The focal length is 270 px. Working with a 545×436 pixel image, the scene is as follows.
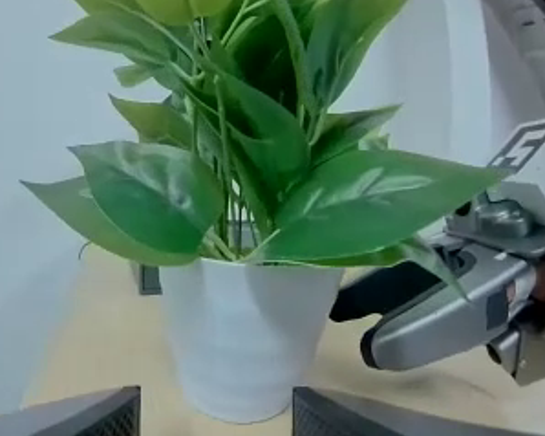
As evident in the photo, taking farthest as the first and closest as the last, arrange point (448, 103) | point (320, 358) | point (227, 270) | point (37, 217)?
point (448, 103) → point (37, 217) → point (320, 358) → point (227, 270)

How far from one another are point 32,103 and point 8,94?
0.075m

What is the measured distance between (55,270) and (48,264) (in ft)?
0.086

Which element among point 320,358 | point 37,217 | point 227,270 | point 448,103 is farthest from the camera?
point 448,103

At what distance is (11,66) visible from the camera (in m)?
0.501

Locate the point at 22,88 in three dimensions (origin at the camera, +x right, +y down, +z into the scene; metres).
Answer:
(-0.631, -0.377, 0.527)

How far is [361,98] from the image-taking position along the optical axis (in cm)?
115.1

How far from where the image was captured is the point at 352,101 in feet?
3.695

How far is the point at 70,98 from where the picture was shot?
0.602m

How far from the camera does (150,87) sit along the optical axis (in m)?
0.721

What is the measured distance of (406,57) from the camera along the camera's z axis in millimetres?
1288

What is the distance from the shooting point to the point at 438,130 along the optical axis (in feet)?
3.892

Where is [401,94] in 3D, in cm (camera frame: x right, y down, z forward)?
(63.3, -60.2, 130.1)

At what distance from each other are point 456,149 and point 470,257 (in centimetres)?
127.6

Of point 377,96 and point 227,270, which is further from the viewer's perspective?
point 377,96

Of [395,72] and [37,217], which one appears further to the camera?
[395,72]

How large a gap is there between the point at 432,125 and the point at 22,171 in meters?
1.545

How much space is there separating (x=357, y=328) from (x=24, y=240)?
0.810 metres

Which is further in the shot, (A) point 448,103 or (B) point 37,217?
(A) point 448,103

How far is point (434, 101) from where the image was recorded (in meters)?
1.193

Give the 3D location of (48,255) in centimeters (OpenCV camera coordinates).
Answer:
(-61.2, 8.7, 59.9)

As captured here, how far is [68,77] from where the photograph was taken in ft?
1.946

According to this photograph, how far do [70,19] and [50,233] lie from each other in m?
0.617
